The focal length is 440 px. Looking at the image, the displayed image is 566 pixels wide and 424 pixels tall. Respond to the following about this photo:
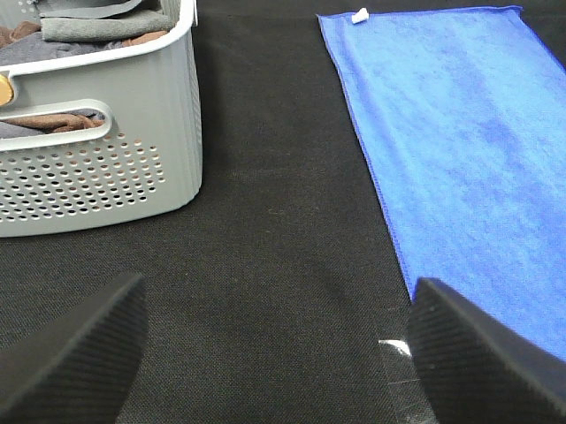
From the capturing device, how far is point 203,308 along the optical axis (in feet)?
1.25

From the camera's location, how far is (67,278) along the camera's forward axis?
39.5cm

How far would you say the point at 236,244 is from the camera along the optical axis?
0.42 metres

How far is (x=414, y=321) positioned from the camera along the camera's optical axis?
11.8cm

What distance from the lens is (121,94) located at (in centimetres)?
31.2

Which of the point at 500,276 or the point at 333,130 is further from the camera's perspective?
the point at 333,130

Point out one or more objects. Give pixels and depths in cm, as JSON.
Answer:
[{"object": "grey perforated basket", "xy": [98, 169], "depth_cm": 36.1}]

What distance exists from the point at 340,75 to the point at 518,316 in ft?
1.22

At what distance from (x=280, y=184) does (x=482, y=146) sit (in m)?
0.25

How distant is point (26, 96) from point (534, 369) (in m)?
0.32

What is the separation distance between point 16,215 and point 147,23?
0.31 metres

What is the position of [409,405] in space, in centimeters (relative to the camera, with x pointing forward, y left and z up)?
(33.4, -9.7, -16.1)

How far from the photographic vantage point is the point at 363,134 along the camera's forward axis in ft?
1.73

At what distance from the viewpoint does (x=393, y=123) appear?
545 millimetres

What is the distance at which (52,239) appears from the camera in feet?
1.38

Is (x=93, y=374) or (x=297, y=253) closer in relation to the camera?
(x=93, y=374)

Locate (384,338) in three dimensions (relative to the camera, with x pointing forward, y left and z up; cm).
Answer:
(36.6, -8.6, -12.2)
